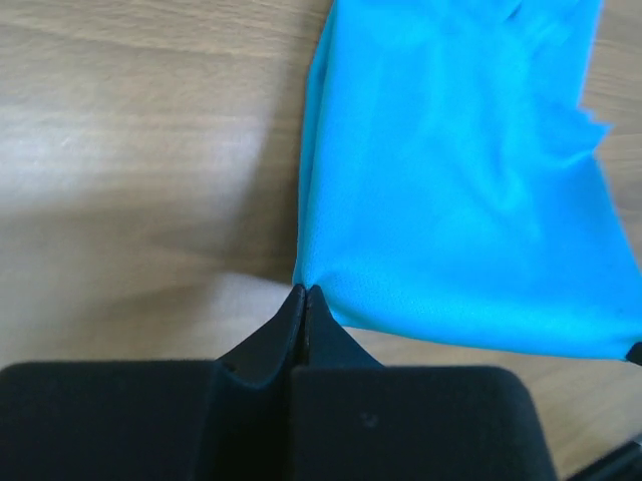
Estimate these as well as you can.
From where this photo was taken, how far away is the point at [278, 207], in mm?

Roughly 193 mm.

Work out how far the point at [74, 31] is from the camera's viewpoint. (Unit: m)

Roughly 0.145 m.

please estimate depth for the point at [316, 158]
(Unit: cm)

Roughly 18.0 cm.

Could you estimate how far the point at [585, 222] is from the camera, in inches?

Roughly 10.1 in.

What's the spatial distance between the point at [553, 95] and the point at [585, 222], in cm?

Roughly 9.7 cm.

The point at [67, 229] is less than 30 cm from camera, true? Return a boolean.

True

